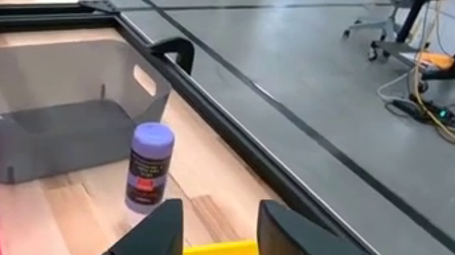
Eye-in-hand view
If I flick the purple bottle @ column 152, row 142 sideways toward whichever left-or-right border of the image is farthest, does it go right or left?

right

Seen through the front of a slide of this image, which side holds the purple bottle @ column 152, row 142, right or left?

left

